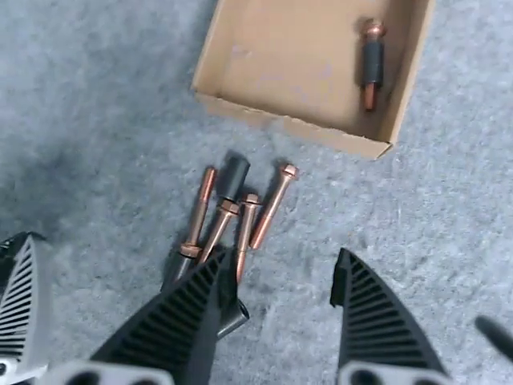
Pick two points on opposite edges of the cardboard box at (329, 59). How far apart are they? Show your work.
Physical size: about 15.2 cm
Opposite edges: (209, 28), (414, 82)
Size in the image = sqrt((414 - 209)^2 + (82 - 28)^2) = 212 px
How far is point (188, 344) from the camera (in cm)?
8.6
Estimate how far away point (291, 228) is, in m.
0.299
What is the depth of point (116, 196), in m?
0.315
